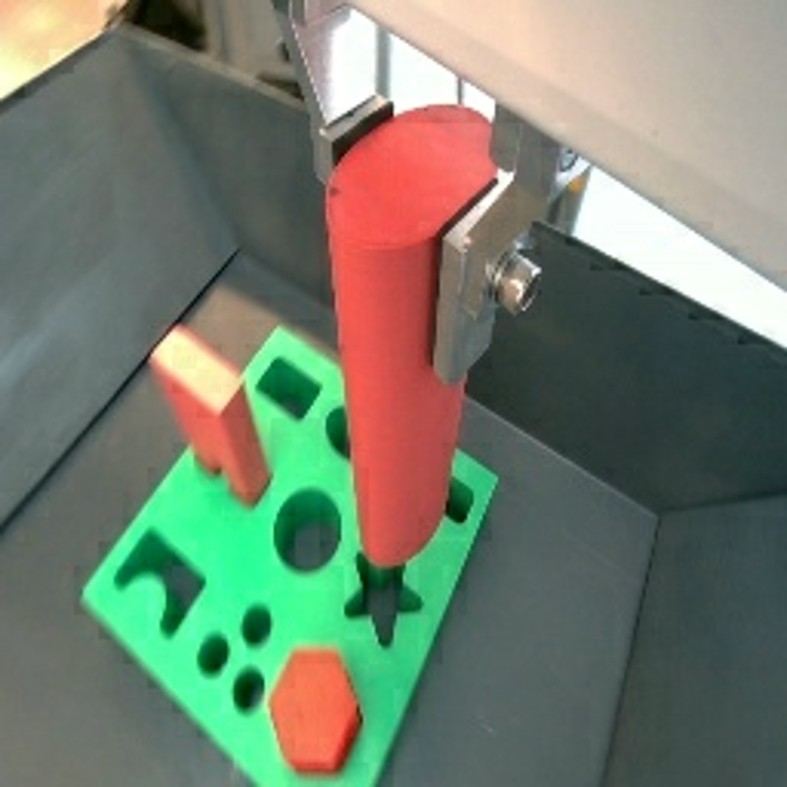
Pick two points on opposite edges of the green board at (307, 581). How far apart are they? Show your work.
True size ≈ 23.0 cm
Edges: (163, 481), (425, 663)
Size in pixels = √((425 − 163)² + (663 − 481)²) = 319 px
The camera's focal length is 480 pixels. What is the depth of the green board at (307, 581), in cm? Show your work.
Depth = focal length × true size / size in pixels = 480 × 23.0 / 319 = 34.6 cm
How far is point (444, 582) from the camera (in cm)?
35.3
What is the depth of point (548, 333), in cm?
41.0
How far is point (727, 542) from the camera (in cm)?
37.1
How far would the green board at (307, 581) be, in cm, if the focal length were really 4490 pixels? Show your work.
Depth = focal length × true size / size in pixels = 4490 × 23.0 / 319 = 323.7 cm
